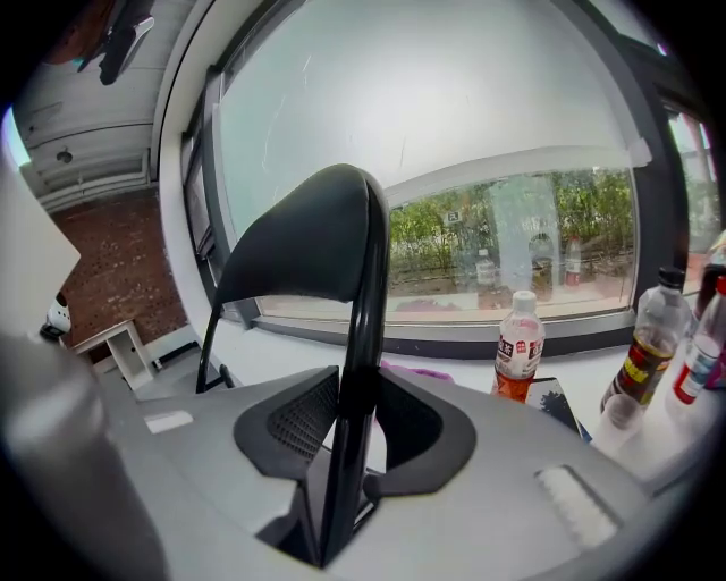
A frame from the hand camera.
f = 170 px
What is the Euclidean distance between the spot at [454, 224] and the spot at [423, 229]? Answer in centimetres. Round it.

7cm.

The spot at [207, 318] closer than 60cm to the lens? Reply YES or NO.

NO.

between the spot at [410, 278] and the spot at [513, 278] which is further from camera

The spot at [410, 278].

Give the depth of the spot at [454, 224] relative to the camera. Answer in centimetres. Round it.

36cm.

By how much does the camera's distance to the spot at [275, 326] exceed its distance to the spot at [423, 229]? Answer in centimetres. Round it.

36cm.

